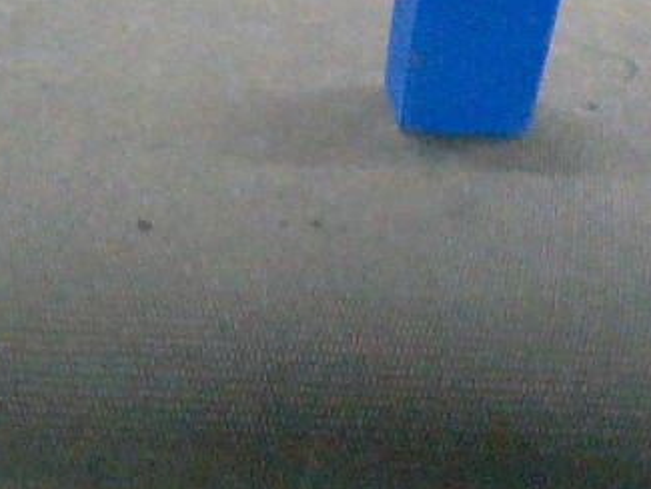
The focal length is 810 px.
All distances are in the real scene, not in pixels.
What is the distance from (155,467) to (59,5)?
0.288 metres

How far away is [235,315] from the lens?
20.0 cm

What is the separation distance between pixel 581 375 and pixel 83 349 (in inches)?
4.71

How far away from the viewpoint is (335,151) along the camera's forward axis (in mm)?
270

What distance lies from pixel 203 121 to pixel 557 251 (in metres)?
0.129

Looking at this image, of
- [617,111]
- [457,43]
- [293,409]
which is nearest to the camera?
[293,409]

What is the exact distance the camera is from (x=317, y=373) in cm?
19.3

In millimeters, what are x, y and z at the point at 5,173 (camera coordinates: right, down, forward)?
(-99, -22, 242)

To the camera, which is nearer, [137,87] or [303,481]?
[303,481]

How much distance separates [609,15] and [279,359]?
331mm

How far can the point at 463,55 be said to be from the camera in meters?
0.272

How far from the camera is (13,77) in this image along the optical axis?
0.311m

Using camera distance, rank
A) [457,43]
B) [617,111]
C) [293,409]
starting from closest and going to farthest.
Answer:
[293,409] < [457,43] < [617,111]

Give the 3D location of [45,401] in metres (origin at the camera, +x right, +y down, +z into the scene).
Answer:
(-0.068, 0.038, 0.190)

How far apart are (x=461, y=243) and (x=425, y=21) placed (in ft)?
0.265

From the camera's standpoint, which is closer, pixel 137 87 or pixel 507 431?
pixel 507 431

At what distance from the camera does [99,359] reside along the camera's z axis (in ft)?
0.634

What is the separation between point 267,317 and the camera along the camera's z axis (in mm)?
199

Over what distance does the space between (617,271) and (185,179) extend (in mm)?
126

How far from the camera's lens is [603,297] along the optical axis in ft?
0.709

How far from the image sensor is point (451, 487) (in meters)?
0.201

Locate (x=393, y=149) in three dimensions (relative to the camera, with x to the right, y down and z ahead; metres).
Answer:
(0.022, -0.032, 0.275)
